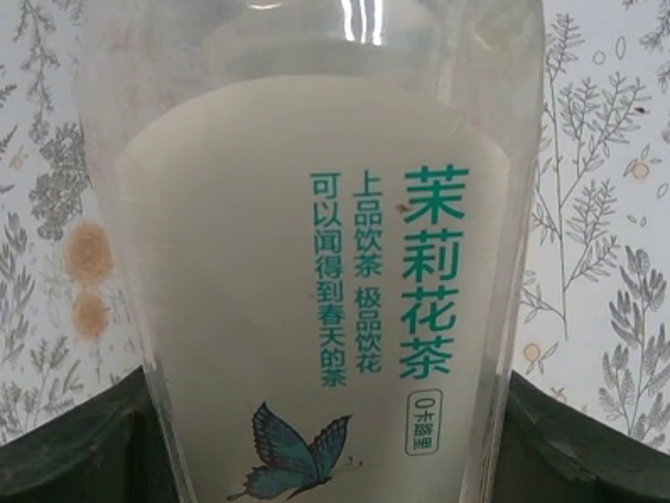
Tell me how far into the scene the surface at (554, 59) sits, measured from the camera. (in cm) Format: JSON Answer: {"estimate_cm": 35.2}
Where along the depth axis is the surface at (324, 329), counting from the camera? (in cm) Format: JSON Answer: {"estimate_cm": 8.0}
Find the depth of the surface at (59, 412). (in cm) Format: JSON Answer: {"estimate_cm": 44.5}
